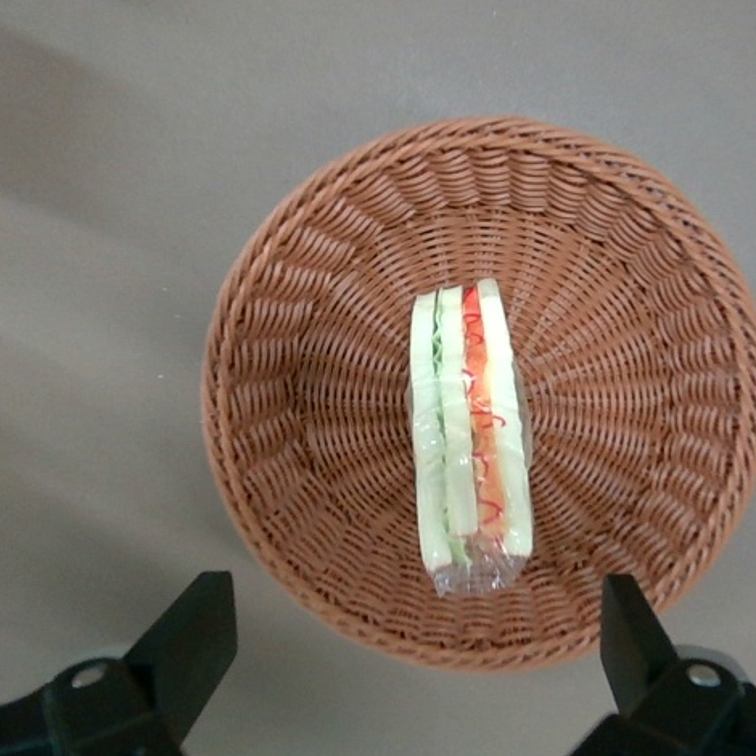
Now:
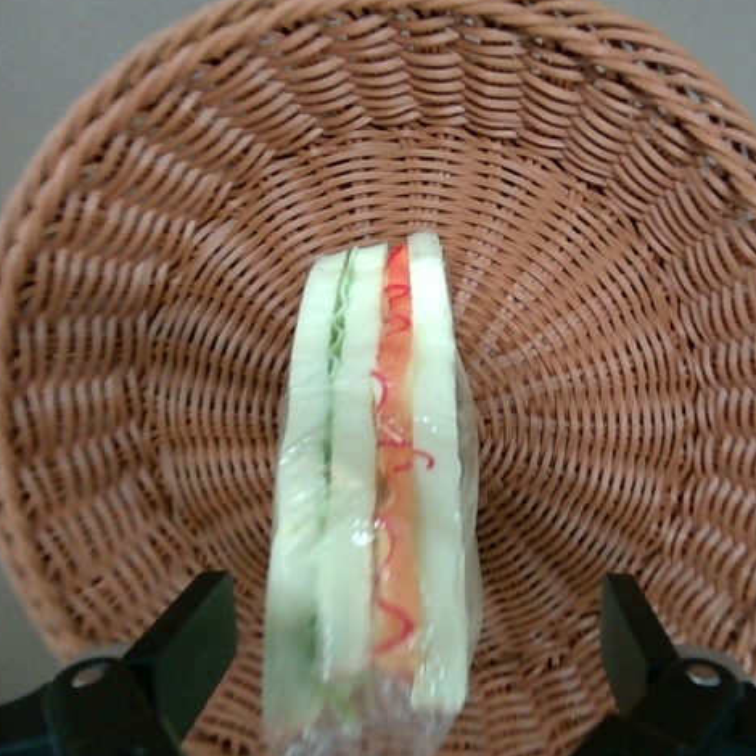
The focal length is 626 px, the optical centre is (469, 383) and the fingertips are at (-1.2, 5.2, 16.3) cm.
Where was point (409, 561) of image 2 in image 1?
[496, 476]
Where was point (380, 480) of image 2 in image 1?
[474, 433]
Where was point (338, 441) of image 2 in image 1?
[447, 412]
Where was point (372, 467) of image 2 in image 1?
[469, 426]
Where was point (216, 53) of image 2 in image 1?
[360, 178]
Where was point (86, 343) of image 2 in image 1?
[266, 357]
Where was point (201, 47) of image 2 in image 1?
[352, 174]
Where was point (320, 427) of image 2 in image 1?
[436, 404]
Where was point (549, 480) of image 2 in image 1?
[572, 439]
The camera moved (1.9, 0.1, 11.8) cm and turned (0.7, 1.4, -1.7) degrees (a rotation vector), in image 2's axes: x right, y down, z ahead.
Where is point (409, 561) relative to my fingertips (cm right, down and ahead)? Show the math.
Match in image 1: (496, 476)
Lens distortion: small
Without the rotation = (496, 476) rotated by (-0.7, -1.4, 1.7) degrees = (478, 484)
Shift in y = 484 - 561 = -77 px
Pixels from centre = 484 - 383 = 101 px
Depth = (focal length × move down - pixels from centre × move ahead) / shift = (626 × 0.1 - 101 × 11.8) / (-77) = (62.6 - 1191.8) / (-77) = -1129.2 / (-77) = 14.7 cm
Right of the camera = (x - centre x) × depth / focal length = (409 - 469) × 14.7 / 626 = -1.4 cm
Down from the camera = (y - centre y) × depth / focal length = (561 - 383) × 14.7 / 626 = 4.2 cm
From the fingertips = (right, down, depth) - fingertips = (-1.4, 4.2, 14.7) - (-1.2, 5.2, 16.3) = (-0.2, -1.0, -1.6) cm
Would the fingertips close on that exact spot? maybe
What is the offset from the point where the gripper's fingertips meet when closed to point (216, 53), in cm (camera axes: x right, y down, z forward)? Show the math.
Match in image 1: (360, 178)
Lens distortion: small
Without the rotation = (360, 178) rotated by (-0.7, -1.4, 1.7) degrees = (351, 182)
Shift in x = 351 - 216 = 135 px
Pixels from centre = 351 - 469 = -118 px
Depth = (focal length × move right - pixels from centre × move ahead) / shift = (626 × 1.9 - (-118) × 11.8) / 135 = (1189.4 - (-1392.4)) / 135 = 2581.8 / 135 = 19.1 cm
Right of the camera ≈ -7.8 cm
Down from the camera ≈ -10.2 cm
From the fingertips = (right, down, depth) - fingertips = (-7.8, -10.2, 19.1) - (-1.2, 5.2, 16.3) = (-6.6, -15.4, 2.8) cm
Would the fingertips close on that exact spot? no
